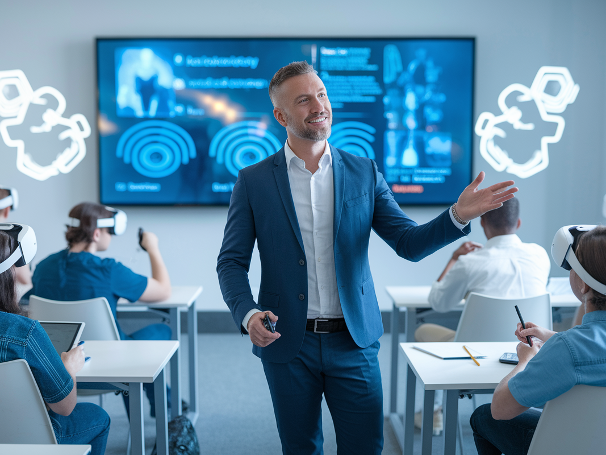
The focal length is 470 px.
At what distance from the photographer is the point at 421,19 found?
13.3ft

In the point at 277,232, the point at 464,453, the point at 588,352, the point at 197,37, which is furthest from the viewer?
the point at 197,37

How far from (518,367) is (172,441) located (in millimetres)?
1664

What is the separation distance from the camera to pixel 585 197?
13.8 ft

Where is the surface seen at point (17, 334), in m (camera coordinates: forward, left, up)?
(1.36, 0.82, -0.31)

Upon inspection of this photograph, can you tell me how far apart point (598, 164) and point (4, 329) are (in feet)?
14.9

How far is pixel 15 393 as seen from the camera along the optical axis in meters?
1.34

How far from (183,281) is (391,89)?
2.49 m

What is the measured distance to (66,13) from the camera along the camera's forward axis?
13.2ft

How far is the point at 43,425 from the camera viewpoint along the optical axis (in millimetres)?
1395

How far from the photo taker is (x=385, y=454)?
246cm

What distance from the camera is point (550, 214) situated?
4.22 meters

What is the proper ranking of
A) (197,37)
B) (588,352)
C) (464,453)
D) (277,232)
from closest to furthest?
(588,352) < (277,232) < (464,453) < (197,37)

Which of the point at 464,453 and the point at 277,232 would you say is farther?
the point at 464,453

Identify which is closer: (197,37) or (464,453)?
(464,453)

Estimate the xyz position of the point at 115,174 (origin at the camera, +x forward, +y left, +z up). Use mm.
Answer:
(4083, 1616, 453)

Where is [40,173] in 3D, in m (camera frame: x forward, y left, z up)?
(4.15, 2.30, 0.47)

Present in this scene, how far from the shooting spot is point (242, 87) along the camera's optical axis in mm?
4030

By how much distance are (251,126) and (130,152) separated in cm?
106

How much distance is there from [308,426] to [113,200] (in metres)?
3.24

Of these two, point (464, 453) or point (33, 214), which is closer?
point (464, 453)

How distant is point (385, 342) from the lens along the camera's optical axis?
4189 mm

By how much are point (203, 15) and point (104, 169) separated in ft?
5.09
